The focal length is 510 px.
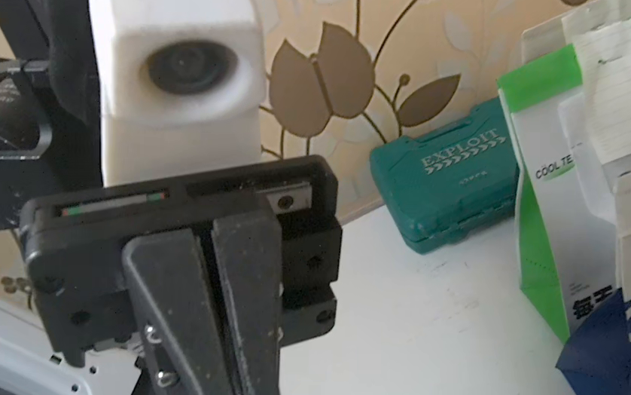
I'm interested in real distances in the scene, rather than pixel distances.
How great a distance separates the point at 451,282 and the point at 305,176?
46.8 cm

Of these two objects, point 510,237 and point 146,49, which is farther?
point 510,237

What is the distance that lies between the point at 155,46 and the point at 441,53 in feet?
2.22

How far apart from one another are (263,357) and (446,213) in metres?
0.53

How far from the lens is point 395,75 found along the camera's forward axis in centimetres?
72.5

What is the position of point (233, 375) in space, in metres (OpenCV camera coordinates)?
(-0.022, 0.045, 0.138)

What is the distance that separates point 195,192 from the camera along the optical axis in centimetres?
17.8

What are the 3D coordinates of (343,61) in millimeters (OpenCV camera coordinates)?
(42, -172, 695)

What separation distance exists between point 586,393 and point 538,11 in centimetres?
51.5

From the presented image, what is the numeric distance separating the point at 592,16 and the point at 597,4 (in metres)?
0.01

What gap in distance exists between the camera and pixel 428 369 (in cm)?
54.0

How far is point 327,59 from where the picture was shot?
27.12 inches

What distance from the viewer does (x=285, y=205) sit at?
0.19 m

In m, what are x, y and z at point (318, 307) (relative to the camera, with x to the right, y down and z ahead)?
(0.002, 0.041, 0.200)

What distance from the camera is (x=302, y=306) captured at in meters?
0.20

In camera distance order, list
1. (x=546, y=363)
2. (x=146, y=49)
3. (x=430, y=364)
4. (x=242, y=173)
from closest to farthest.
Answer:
1. (x=146, y=49)
2. (x=242, y=173)
3. (x=546, y=363)
4. (x=430, y=364)

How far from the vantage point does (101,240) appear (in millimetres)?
161

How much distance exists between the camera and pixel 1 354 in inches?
16.04

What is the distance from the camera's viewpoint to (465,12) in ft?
2.31

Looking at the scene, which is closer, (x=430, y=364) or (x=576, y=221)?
(x=576, y=221)

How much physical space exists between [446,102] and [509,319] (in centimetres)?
34.1

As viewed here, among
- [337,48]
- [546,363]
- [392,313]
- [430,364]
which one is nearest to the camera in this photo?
[546,363]

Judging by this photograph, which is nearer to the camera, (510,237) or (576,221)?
(576,221)
